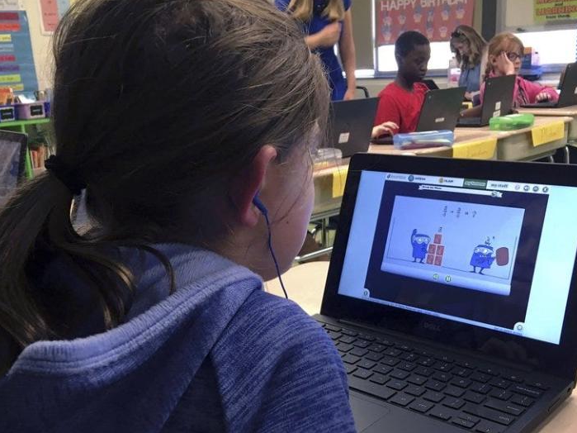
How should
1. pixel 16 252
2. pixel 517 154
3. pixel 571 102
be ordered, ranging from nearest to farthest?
pixel 16 252 < pixel 517 154 < pixel 571 102

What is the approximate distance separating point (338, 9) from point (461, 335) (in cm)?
248

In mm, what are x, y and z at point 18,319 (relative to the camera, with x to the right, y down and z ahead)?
(-177, 68, 442)

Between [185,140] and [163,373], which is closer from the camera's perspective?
[163,373]

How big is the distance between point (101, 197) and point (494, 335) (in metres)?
0.44

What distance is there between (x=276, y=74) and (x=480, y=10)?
576cm

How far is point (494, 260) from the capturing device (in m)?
0.71

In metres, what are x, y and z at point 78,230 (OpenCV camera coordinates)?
(-0.16, 0.01, 0.52)

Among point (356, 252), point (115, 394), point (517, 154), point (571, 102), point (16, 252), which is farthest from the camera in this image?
point (571, 102)

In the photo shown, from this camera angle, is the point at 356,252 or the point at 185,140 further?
the point at 356,252

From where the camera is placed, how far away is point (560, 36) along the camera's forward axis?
5.39m

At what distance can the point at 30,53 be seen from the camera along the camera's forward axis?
14.4 ft

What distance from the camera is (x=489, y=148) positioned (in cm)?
222

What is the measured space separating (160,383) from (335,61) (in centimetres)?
272

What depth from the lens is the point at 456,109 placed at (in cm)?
238

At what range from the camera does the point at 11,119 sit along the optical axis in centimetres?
417

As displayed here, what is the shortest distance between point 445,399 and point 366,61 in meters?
6.36

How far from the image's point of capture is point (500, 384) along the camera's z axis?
0.64 m

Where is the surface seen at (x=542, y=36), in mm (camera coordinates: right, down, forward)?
(2154, -1522, 5483)

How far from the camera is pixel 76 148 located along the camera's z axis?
1.65 ft

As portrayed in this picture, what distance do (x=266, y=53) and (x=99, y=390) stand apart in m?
0.27

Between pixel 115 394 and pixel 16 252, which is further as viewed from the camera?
pixel 16 252

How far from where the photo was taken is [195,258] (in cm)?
46
